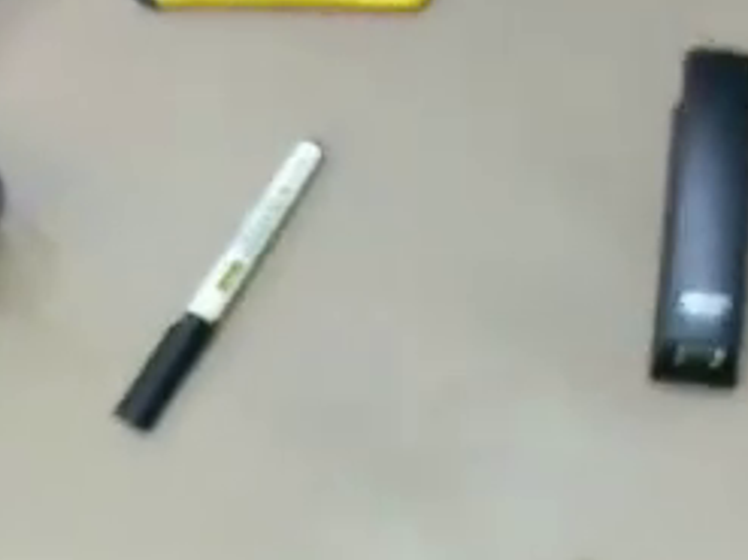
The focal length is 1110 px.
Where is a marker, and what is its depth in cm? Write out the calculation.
Pixel: (183, 340)
Endpoints: (131, 422), (317, 142)
Span in the image = √((317 - 131)² + (422 - 142)²) = 336 px
Physical span ≈ 13.6 cm
Distance = focal length × physical span / span in the image = 1110 × 13.6 / 336 = 44.9 cm
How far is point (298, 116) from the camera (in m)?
0.455
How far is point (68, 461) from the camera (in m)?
0.418
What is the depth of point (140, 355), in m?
0.428
